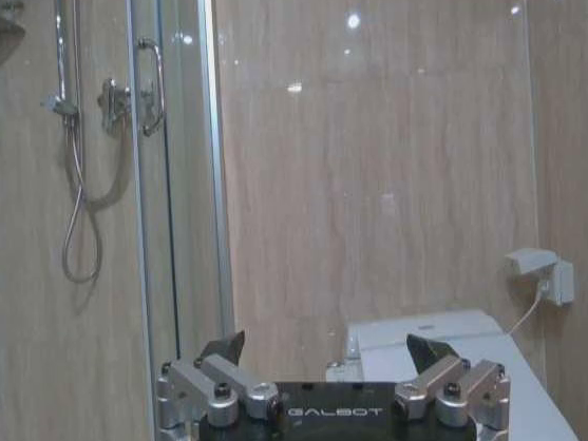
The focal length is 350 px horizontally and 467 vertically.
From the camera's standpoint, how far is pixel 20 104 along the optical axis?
3.135 ft

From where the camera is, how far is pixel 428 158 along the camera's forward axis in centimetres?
94.8

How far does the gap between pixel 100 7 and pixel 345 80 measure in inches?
27.19

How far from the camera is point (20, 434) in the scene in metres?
0.936

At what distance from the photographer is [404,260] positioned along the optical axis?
94.6cm

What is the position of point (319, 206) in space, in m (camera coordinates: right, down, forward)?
(0.075, -0.030, 0.972)

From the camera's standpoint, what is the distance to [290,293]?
963mm

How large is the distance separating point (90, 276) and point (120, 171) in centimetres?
23.1

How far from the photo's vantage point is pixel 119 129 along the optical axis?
0.937 m

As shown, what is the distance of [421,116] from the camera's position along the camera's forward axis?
96.2 cm

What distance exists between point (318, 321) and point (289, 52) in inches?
23.41

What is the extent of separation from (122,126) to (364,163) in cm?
66.4

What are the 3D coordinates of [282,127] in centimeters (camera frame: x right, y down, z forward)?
(-3.1, -20.3, 99.6)

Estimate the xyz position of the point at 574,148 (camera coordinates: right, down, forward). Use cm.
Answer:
(78.1, -15.2, 88.5)

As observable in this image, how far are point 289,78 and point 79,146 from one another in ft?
1.922

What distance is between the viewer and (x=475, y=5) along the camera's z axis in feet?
3.218

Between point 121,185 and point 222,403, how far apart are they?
94.0cm

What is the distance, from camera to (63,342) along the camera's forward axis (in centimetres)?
93.9
